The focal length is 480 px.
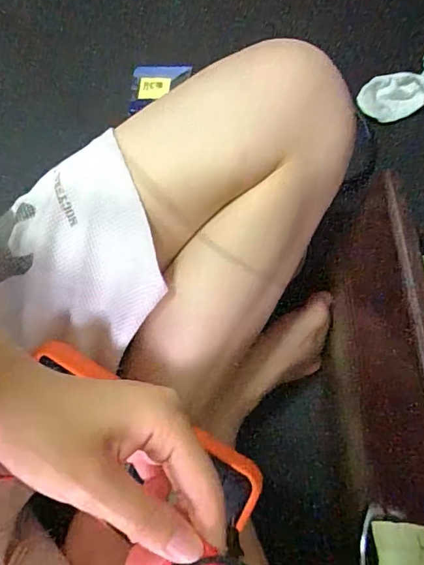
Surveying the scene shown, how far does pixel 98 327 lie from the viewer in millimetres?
363

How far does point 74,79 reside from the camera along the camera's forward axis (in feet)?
1.421

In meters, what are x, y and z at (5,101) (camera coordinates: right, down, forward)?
(-0.185, -0.162, 0.427)

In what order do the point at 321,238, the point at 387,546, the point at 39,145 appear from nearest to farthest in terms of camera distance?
the point at 387,546
the point at 39,145
the point at 321,238

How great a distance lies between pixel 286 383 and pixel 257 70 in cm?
29.4

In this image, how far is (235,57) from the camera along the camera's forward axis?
349 mm

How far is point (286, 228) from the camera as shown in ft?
1.196

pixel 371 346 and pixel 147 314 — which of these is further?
pixel 371 346

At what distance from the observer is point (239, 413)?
16.70 inches

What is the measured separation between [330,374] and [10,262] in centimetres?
30.8

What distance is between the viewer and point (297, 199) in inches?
13.99

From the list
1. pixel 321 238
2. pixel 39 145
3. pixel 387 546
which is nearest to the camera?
pixel 387 546

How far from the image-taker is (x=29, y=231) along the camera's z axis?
0.365 meters

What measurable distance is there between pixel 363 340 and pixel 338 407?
6.9 cm

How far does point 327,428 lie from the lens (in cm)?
45.0

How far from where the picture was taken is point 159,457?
211 millimetres

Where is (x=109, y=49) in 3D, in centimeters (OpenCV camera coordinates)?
(-8.9, -20.2, 41.3)

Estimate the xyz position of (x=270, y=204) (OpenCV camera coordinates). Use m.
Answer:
(0.042, -0.057, 0.349)

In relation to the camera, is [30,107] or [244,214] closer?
[244,214]

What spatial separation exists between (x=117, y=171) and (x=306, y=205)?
0.467 ft

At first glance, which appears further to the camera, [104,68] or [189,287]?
[104,68]

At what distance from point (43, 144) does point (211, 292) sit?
25.7 cm

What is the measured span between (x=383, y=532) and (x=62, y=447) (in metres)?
0.242
